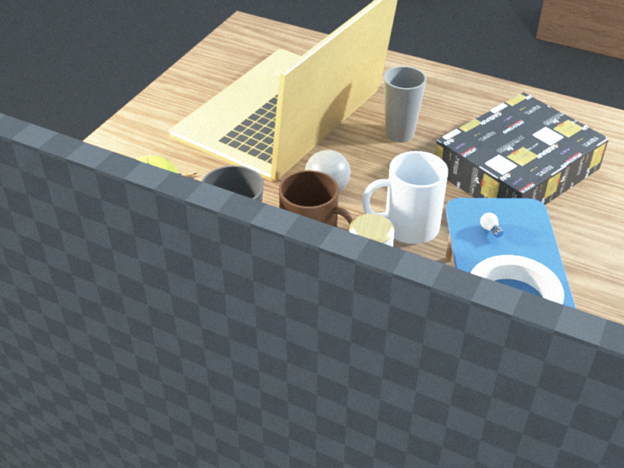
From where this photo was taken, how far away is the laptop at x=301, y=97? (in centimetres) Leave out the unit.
119.5
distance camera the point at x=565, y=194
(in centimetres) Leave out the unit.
124.6
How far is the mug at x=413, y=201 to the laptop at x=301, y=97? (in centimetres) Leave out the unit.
22.7
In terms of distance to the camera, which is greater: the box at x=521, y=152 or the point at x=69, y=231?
box at x=521, y=152
